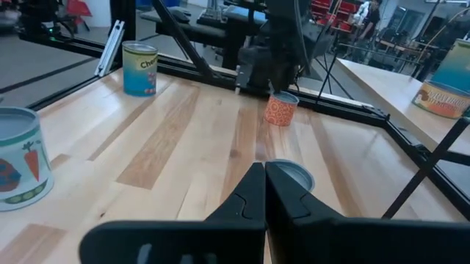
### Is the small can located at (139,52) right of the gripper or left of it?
left

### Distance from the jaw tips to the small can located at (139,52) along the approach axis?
38.2 centimetres

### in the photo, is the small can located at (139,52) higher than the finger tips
yes

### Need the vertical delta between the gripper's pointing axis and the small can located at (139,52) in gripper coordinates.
4.1 centimetres up

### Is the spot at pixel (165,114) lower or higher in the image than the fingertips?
higher

